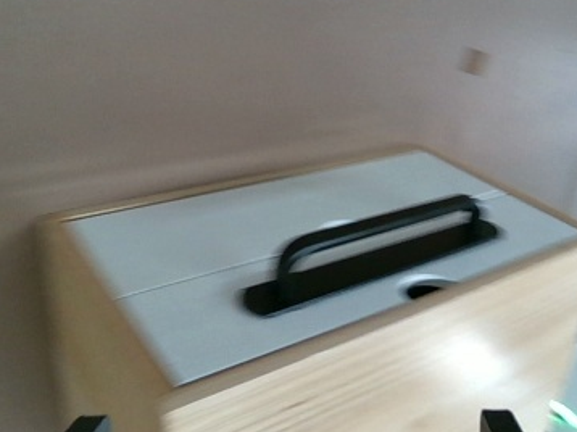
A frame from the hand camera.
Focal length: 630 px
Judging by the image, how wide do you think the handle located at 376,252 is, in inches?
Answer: The handle located at 376,252: about 1.5 inches.
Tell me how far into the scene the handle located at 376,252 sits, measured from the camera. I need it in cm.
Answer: Roughly 39.6 centimetres from the viewpoint.
